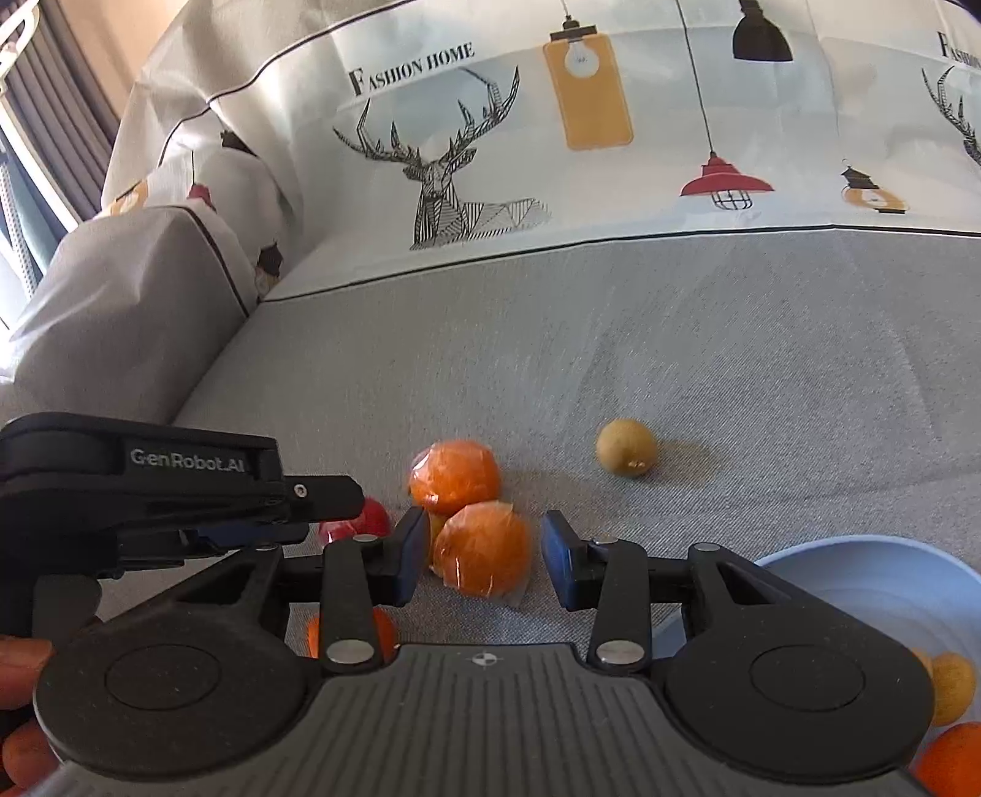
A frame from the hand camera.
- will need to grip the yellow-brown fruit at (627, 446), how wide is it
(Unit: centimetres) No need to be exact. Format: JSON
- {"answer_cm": 3}
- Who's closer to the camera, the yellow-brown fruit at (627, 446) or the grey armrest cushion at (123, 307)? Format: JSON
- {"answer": "yellow-brown fruit"}
